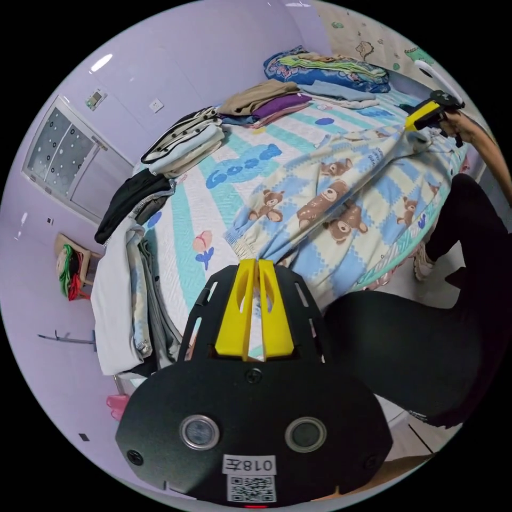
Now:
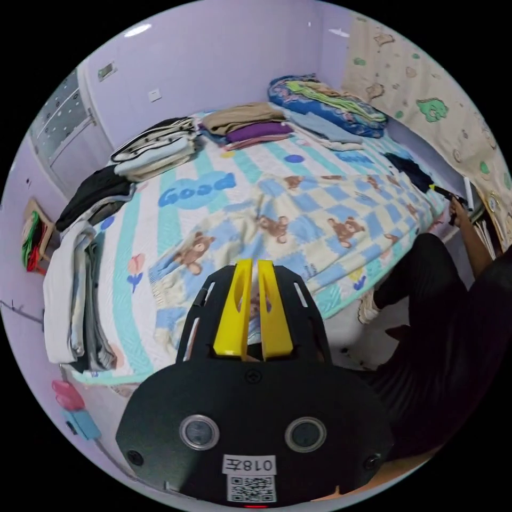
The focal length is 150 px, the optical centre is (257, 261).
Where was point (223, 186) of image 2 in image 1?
[270, 156]
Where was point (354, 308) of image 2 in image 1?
[408, 267]
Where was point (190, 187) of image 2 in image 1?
[234, 165]
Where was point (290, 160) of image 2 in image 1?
[322, 123]
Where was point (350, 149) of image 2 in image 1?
[368, 105]
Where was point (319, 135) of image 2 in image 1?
[336, 98]
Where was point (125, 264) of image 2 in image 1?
[188, 246]
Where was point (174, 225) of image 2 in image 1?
[234, 198]
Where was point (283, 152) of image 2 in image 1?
[311, 118]
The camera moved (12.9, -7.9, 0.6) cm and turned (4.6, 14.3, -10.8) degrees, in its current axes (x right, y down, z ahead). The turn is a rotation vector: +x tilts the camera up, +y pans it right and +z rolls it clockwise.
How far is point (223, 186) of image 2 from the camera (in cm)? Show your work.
Same point in image 1: (270, 156)
Lens distortion: too large to triangulate
Depth ≈ 56.2 cm
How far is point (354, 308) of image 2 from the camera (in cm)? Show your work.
Same point in image 1: (408, 267)
Lens distortion: too large to triangulate
Depth ≈ 112.0 cm
